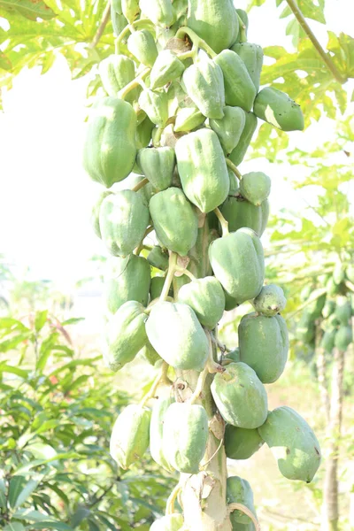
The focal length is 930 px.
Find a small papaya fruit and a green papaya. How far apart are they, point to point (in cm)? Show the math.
Small papaya fruit: pixel (203, 169), depth: about 198.9 cm
Green papaya: pixel (110, 141), depth: about 203.8 cm
Difference in the image plane: about 21.3 cm
Depth difference = 203.8 - 198.9 = 4.9 cm
Distance = sqrt(difference in the image plane^2 + depth difference^2) = sqrt(21.3^2 + 4.9^2) = 21.9 cm
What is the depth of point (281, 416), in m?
2.010
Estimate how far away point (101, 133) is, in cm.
204.9
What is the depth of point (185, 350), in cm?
186.3
